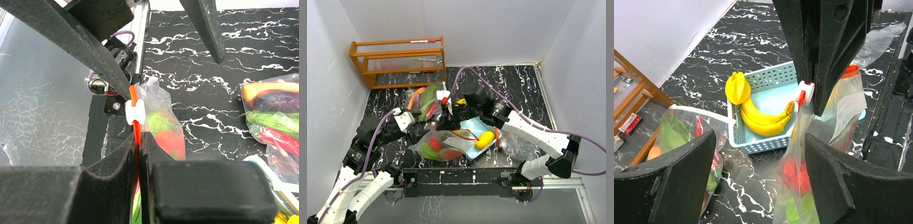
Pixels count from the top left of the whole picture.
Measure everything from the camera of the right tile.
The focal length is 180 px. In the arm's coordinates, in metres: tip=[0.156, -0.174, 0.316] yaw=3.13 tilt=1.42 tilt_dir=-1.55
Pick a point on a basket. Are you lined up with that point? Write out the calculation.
Basket: at (768, 79)
Spot straight below the gripper: (786, 192)
Error right in the image ≈ -0.029 m
Error up in the image ≈ 0.296 m
Image right, in the arm's axes = (cos(yaw), sin(yaw)) = (cos(3.13), sin(3.13)) = (-1.000, 0.012)
Image up, in the arm's axes = (-sin(yaw), cos(yaw)) = (-0.012, -1.000)
Move = error right × image right + error up × image up = -0.029 × (-1.000, 0.012) + 0.296 × (-0.012, -1.000) = (0.025, -0.296) m
New position = tip + move = (0.156, -0.174) + (0.025, -0.296) = (0.181, -0.470) m
Distance to move = √(0.025² + (-0.296)²) = 0.297 m
Lined up (within 0.02 m)? 0.297 ≥ 0.02, so no
